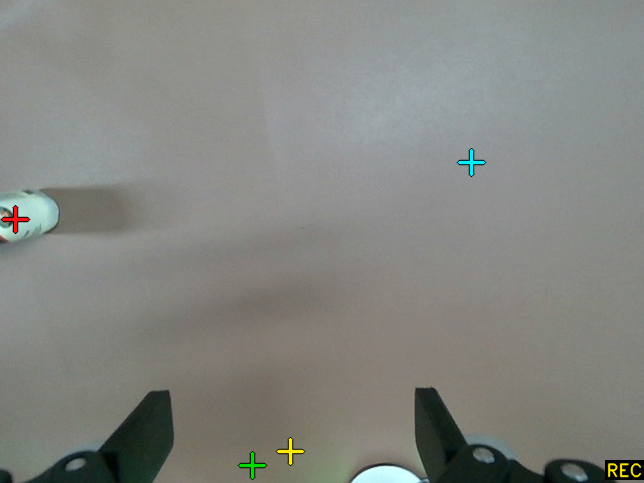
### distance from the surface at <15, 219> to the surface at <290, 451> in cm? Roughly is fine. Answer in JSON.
{"result_cm": 58}

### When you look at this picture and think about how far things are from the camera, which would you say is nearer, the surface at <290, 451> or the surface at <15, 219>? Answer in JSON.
{"result": "surface at <15, 219>"}

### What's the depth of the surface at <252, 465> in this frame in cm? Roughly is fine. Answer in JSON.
{"result_cm": 75}

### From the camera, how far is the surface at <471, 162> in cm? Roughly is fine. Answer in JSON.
{"result_cm": 63}

